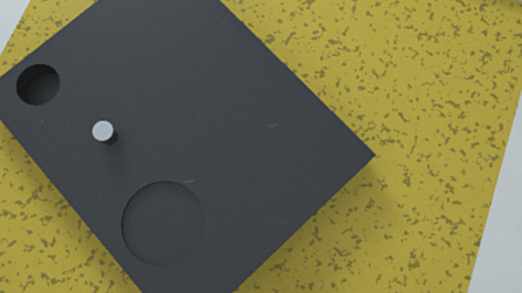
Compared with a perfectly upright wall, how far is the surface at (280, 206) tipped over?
90°
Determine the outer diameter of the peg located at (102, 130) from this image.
0.013 meters
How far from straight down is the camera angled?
13°
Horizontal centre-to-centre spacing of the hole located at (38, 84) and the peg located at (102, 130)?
0.064 meters
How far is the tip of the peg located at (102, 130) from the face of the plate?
0.015 meters
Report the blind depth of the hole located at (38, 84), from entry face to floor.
0.019 meters
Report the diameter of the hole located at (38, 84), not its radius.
0.031 meters
